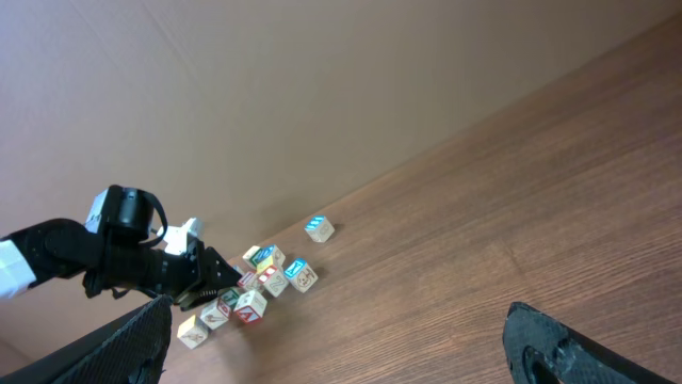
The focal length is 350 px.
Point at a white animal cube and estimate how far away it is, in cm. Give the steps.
Position in the image: (193, 331)
Edge pixels: (183, 323), (202, 342)
Apparent size = sqrt((202 - 183)**2 + (342 - 323)**2) = 27 px
Real size ~ 4.0 cm
Distance from the camera = focal length * real size / apparent size = 350 * 4.0 / 27 = 51.9 cm
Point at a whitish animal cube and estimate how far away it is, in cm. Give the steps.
Position in the image: (299, 272)
Edge pixels: (291, 265), (310, 285)
Apparent size = sqrt((310 - 291)**2 + (285 - 265)**2) = 28 px
Real size ~ 3.7 cm
Distance from the camera = focal length * real size / apparent size = 350 * 3.7 / 28 = 46.2 cm
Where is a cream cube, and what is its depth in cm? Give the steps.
Position in the image: (216, 310)
Edge pixels: (205, 324), (225, 304)
Apparent size = sqrt((225 - 205)**2 + (324 - 304)**2) = 28 px
Real size ~ 4.0 cm
Distance from the camera = focal length * real size / apparent size = 350 * 4.0 / 28 = 50.0 cm
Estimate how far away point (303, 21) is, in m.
0.524
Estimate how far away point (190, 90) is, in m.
0.572
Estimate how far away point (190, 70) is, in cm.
55.9
